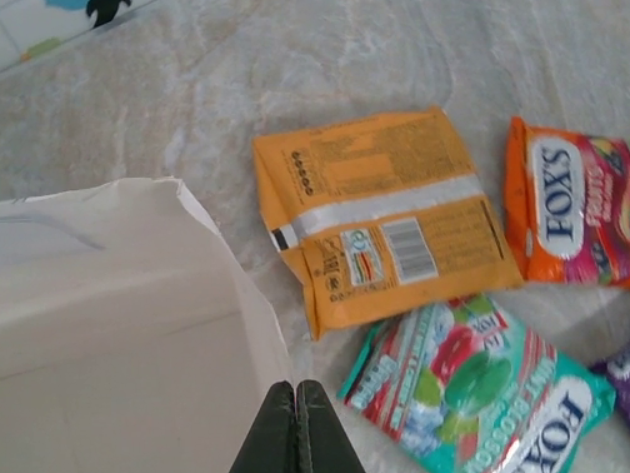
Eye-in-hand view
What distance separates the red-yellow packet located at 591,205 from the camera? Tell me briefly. Somewhere near 38.4 cm.
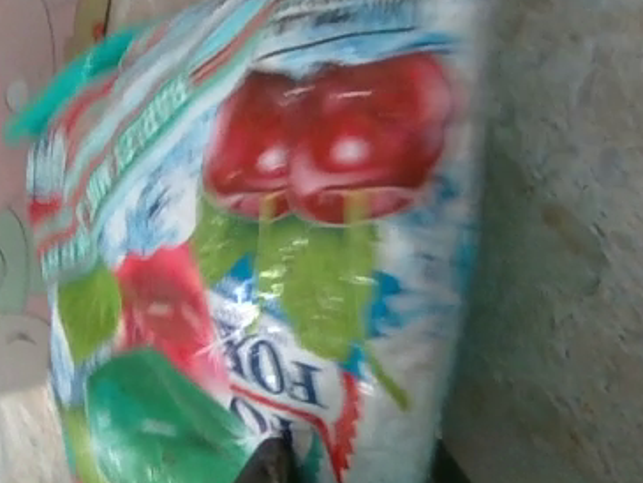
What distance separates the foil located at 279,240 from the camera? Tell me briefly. Somewhere near 8.3 cm.
